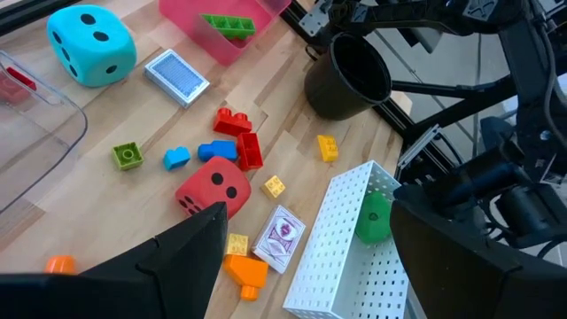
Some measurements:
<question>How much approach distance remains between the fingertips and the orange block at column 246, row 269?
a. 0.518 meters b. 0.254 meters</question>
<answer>b. 0.254 meters</answer>
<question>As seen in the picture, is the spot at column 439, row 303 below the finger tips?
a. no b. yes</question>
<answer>b. yes</answer>
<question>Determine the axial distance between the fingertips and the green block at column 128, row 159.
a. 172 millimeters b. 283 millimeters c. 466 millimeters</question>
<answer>b. 283 millimeters</answer>
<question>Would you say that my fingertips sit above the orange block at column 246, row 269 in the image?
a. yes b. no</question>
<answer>a. yes</answer>
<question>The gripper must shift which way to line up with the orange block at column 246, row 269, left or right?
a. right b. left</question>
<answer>b. left</answer>
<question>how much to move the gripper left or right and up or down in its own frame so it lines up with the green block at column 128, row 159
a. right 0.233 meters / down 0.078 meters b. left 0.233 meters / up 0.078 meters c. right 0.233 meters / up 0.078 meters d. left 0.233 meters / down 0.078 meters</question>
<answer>d. left 0.233 meters / down 0.078 meters</answer>
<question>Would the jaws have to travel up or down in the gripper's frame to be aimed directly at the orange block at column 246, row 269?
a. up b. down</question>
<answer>b. down</answer>
